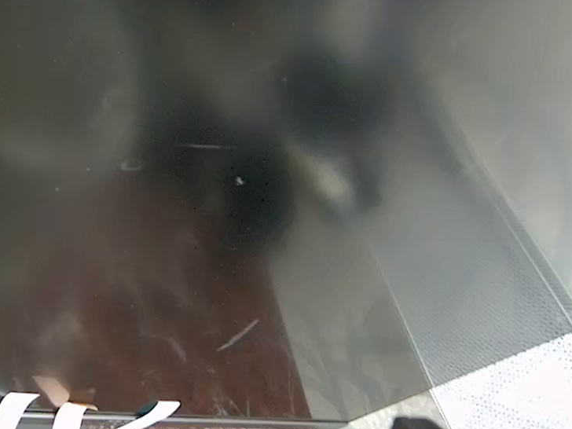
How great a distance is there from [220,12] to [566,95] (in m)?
0.137

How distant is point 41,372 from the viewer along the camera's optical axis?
0.271 meters

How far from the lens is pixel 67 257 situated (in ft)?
0.623

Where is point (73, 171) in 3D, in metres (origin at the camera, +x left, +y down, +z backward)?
(0.065, -0.012, -0.153)

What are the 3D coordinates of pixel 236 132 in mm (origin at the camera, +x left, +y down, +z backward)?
(16, -24, -164)

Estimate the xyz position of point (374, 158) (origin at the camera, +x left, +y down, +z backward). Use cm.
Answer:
(-2.8, -2.0, -20.3)

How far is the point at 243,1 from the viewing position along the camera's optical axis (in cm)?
12.5

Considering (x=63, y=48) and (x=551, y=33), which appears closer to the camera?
(x=63, y=48)

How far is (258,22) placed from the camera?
0.131 metres

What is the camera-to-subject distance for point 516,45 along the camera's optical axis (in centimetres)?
17.7

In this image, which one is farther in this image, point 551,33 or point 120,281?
point 120,281

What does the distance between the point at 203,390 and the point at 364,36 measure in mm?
290

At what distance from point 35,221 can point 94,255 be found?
34mm

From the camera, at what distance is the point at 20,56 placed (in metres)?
0.112

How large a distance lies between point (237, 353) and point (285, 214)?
146 millimetres

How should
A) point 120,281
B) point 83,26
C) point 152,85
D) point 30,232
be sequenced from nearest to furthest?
point 83,26 < point 152,85 < point 30,232 < point 120,281

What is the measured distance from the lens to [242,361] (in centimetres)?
34.8

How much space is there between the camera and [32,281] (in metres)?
0.196

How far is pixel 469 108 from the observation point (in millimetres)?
196

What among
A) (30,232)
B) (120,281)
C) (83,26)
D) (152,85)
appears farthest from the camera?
(120,281)

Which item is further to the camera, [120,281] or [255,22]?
[120,281]

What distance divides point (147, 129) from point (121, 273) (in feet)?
0.276

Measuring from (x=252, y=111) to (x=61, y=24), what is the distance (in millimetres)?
65
